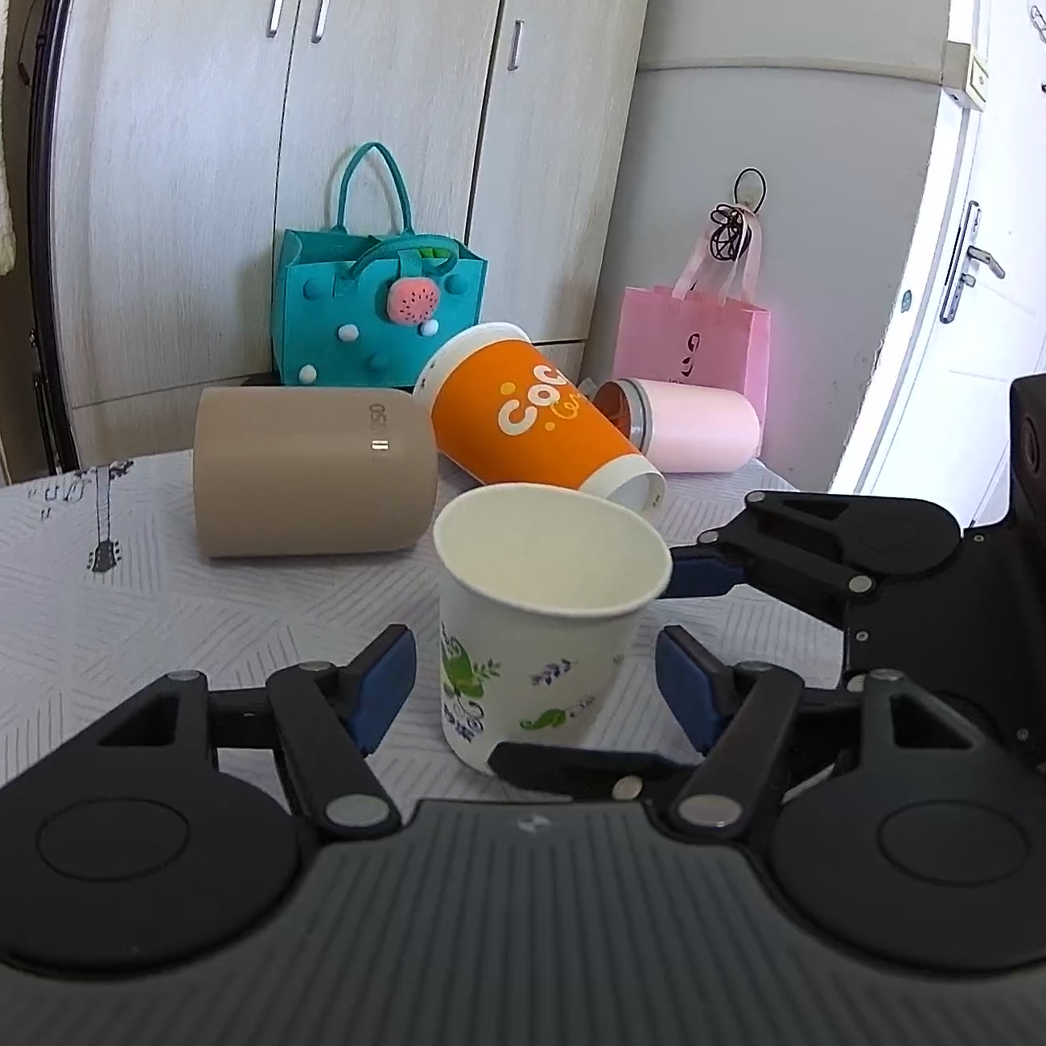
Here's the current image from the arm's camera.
Counting sideways only, which of the beige tumbler seen at (x=291, y=470) or the pink bottle seen at (x=681, y=426) sits farther from the left side of the frame?
(A) the pink bottle
(B) the beige tumbler
Answer: (A) the pink bottle
Quick one: tapping the orange cup seen at (x=506, y=412) to move it nearer the pink bottle seen at (x=681, y=426). right or left side, as seen in the image?
(A) left
(B) right
Answer: (A) left
With the camera held level facing north, which way from centre lies the pink bag seen at (x=685, y=335), west or east?
(A) east
(B) west
Answer: (A) east
